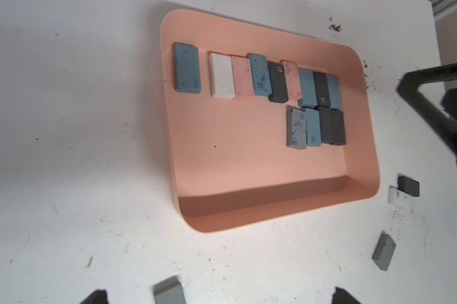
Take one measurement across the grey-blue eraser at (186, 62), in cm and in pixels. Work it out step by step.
Actual size ≈ 4.7 cm
Edges: (186, 44), (188, 92)
Apparent size = √((188 − 186)² + (92 − 44)²) = 48 px
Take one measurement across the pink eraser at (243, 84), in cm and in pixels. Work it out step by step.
Actual size ≈ 4.7 cm
Edges: (240, 57), (245, 99)
Apparent size = √((245 − 240)² + (99 − 57)²) = 42 px
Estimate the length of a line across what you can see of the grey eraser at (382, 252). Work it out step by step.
Actual size ≈ 4.8 cm
Edges: (378, 267), (389, 235)
Apparent size = √((389 − 378)² + (267 − 235)²) = 34 px
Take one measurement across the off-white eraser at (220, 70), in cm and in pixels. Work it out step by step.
Actual size ≈ 4.7 cm
Edges: (219, 53), (224, 98)
Apparent size = √((224 − 219)² + (98 − 53)²) = 45 px
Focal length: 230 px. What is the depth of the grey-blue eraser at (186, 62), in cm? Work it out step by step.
Depth = focal length × actual size ÷ apparent size = 230 × 4.7 ÷ 48 = 22.5 cm
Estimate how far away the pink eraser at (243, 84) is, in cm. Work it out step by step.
Depth = focal length × actual size ÷ apparent size = 230 × 4.7 ÷ 42 = 25.7 cm
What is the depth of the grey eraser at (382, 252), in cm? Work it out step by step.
Depth = focal length × actual size ÷ apparent size = 230 × 4.8 ÷ 34 = 32.5 cm
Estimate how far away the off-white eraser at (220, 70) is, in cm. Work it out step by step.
Depth = focal length × actual size ÷ apparent size = 230 × 4.7 ÷ 45 = 24.0 cm
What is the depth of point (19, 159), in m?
0.176
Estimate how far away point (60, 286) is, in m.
0.178
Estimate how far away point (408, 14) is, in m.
0.464
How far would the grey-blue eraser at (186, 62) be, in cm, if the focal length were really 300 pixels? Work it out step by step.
Depth = focal length × actual size ÷ apparent size = 300 × 4.7 ÷ 48 = 29.4 cm
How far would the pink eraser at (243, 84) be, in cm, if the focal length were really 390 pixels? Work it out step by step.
Depth = focal length × actual size ÷ apparent size = 390 × 4.7 ÷ 42 = 43.6 cm
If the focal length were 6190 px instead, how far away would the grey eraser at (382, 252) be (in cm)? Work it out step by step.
Depth = focal length × actual size ÷ apparent size = 6190 × 4.8 ÷ 34 = 873.9 cm
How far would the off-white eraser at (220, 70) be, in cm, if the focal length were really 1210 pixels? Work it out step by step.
Depth = focal length × actual size ÷ apparent size = 1210 × 4.7 ÷ 45 = 126.4 cm
